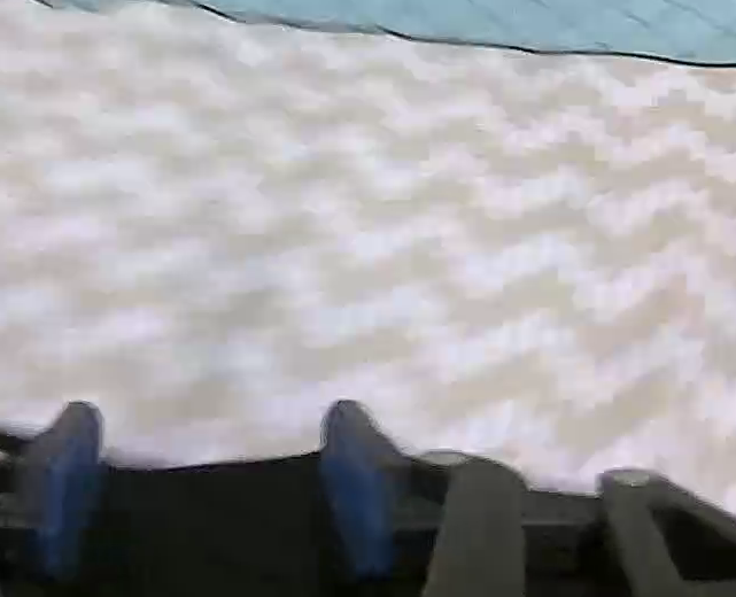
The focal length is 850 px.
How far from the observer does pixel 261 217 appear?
0.281 metres

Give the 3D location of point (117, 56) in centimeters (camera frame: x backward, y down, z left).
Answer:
(-35.4, -10.6, 10.8)

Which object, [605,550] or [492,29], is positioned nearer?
[605,550]

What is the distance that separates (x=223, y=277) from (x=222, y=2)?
0.177 m

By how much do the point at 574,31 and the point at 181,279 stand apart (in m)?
0.205

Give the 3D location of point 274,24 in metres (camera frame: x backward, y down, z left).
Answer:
(-0.367, -0.122, 0.040)

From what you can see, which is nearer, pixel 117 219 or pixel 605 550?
pixel 605 550

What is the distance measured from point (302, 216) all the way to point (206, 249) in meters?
0.034

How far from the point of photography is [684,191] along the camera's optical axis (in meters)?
0.278

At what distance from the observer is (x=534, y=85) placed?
1.077ft

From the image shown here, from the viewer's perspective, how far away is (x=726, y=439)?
21.2cm

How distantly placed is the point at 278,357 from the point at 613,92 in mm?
175

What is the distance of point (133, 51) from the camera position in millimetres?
358

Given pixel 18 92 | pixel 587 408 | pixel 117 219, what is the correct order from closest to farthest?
pixel 587 408, pixel 117 219, pixel 18 92

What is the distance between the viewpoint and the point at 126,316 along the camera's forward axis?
0.827ft

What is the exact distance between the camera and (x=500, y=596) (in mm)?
71

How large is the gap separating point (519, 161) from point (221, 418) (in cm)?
14.1

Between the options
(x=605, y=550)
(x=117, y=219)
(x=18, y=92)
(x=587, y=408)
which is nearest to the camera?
(x=605, y=550)

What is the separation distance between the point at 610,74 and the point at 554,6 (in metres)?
0.058

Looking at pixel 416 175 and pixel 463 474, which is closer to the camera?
pixel 463 474

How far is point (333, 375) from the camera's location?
235 mm

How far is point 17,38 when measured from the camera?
370mm

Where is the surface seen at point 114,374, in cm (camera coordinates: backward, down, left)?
(-23.7, 2.2, 7.2)
